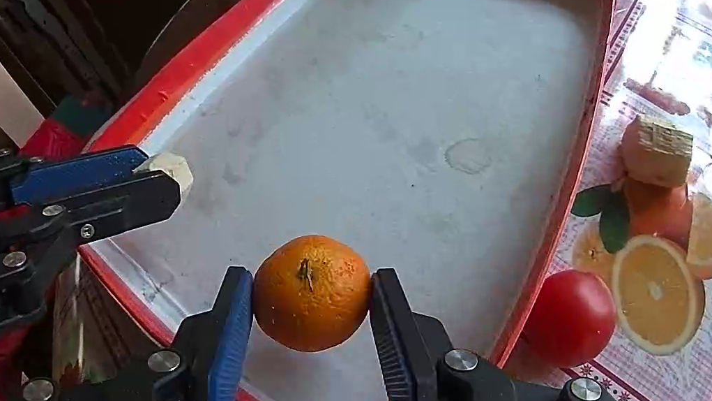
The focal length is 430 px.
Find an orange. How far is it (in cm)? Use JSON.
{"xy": [312, 292], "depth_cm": 10.9}
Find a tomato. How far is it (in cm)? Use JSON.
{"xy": [570, 318], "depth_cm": 10.5}
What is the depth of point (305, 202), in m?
0.186
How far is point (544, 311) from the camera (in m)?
0.110
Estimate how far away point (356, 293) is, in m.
0.113
